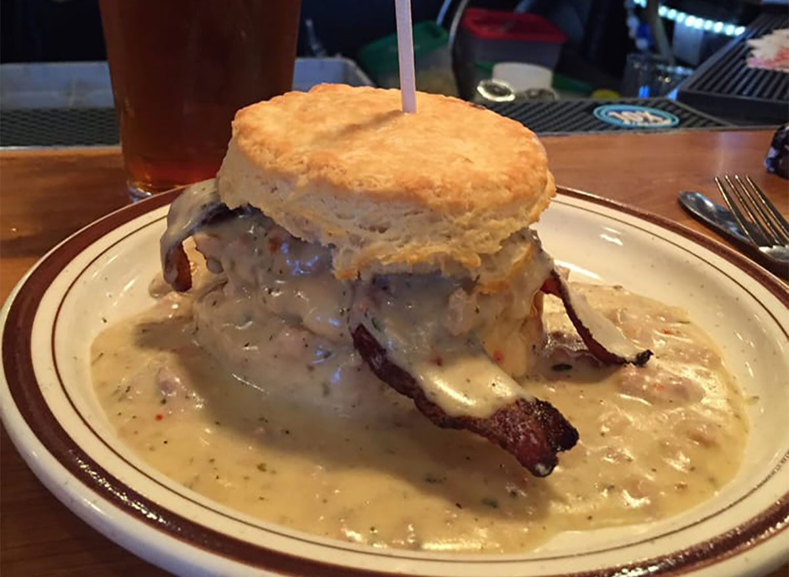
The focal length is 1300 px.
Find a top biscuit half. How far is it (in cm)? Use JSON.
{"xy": [387, 177], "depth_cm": 40.2}
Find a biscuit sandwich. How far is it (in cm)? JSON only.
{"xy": [390, 253], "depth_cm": 40.2}
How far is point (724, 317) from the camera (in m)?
0.48
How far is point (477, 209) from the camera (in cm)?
40.4
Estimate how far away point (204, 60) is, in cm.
53.0
